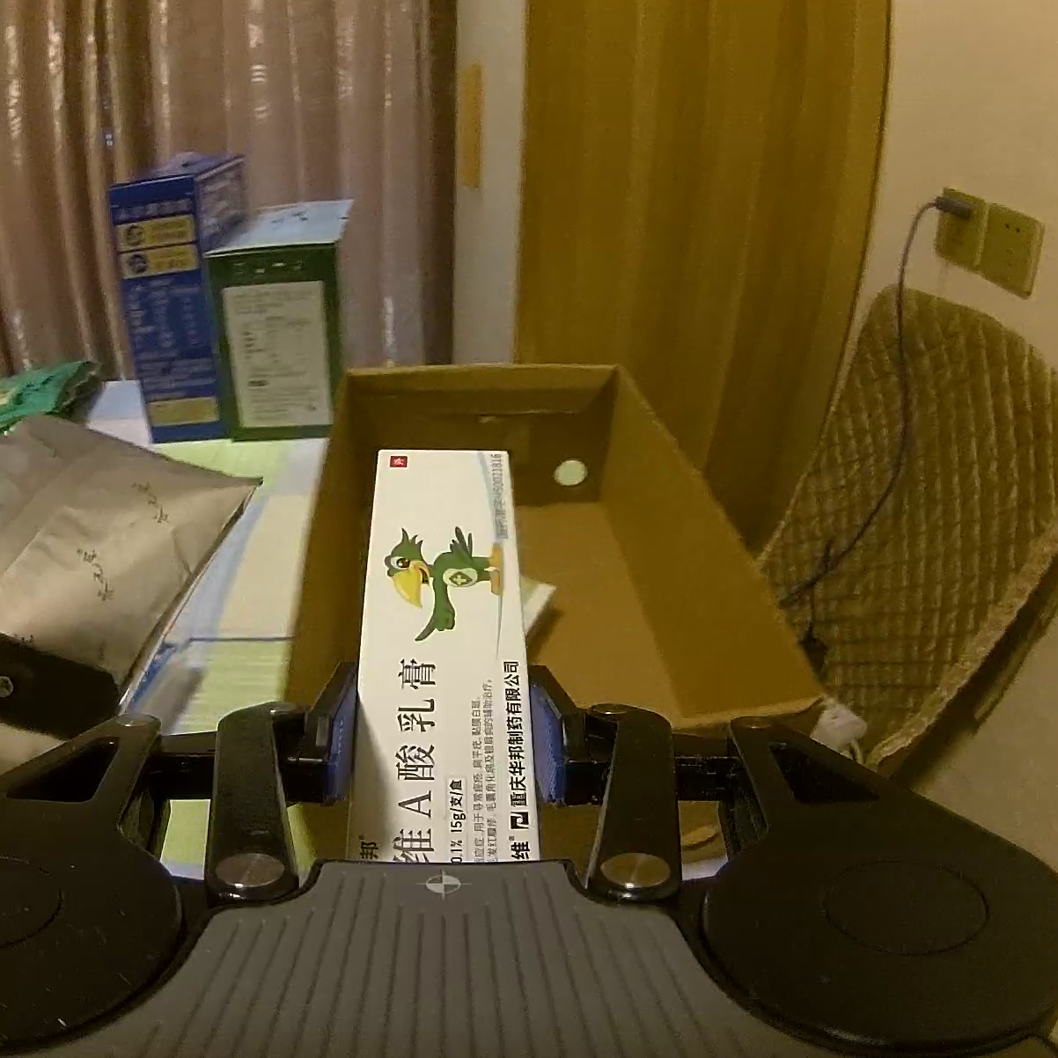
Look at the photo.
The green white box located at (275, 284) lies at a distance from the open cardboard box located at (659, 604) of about 17 inches.
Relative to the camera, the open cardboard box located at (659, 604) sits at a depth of 17 inches.
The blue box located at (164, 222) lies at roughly 21 inches from the camera.
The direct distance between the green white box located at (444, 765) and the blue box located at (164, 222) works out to 23 inches.
